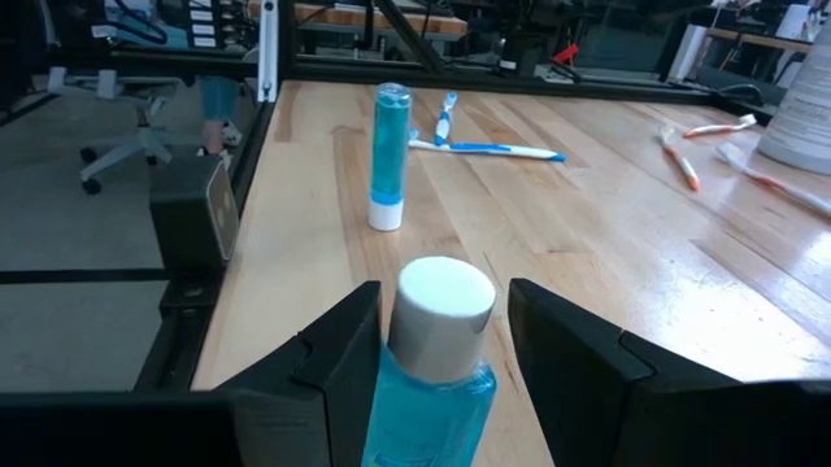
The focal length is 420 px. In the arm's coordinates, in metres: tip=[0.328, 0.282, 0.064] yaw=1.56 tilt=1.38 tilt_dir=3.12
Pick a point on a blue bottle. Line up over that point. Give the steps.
Blue bottle: at (439, 350)
Spot straight below the gripper: (454, 301)
Error right in the image: about -0.005 m
Error up in the image: about -0.020 m
Image right, in the arm's axes = (cos(yaw), sin(yaw)) = (cos(1.56), sin(1.56)) = (0.011, 1.000)
Image up, in the arm's axes = (-sin(yaw), cos(yaw)) = (-1.000, 0.011)
Move = error right * image right + error up * image up = -0.005 * (0.011, 1.000) + (-0.020) * (-1.000, 0.011) = (0.020, -0.005) m
New position = tip + move = (0.328, 0.282) + (0.020, -0.005) = (0.348, 0.277) m
Distance to move = sqrt(0.020^2 + (-0.005)^2) = 0.021 m
Lined up before the move (within 0.02 m)? 0.021 >= 0.02, so no
